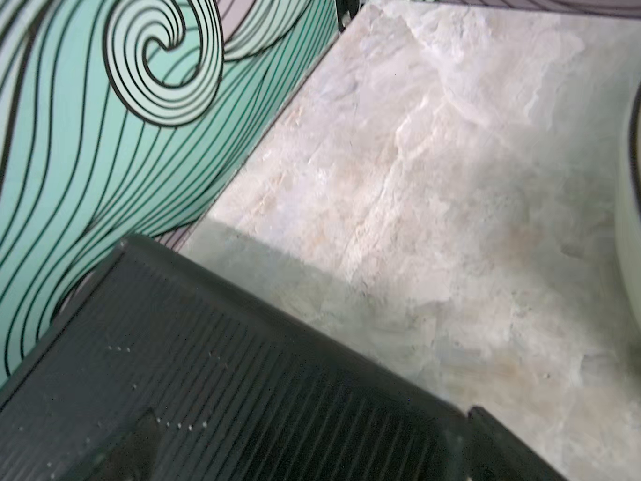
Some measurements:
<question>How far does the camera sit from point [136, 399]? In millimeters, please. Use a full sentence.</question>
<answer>The camera is separated from point [136, 399] by 144 millimeters.</answer>
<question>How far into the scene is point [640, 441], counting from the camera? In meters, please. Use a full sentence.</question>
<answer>The estimated depth of point [640, 441] from the camera is 0.150 meters.</answer>
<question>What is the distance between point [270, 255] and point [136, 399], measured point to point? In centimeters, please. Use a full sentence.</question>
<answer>The distance of point [270, 255] from point [136, 399] is about 12.1 centimeters.</answer>
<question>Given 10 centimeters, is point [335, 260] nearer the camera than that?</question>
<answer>no</answer>
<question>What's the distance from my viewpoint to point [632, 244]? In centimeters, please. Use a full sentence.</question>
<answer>The estimated depth of point [632, 244] from the camera is 13.3 centimeters.</answer>
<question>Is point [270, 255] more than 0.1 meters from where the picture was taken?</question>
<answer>yes</answer>
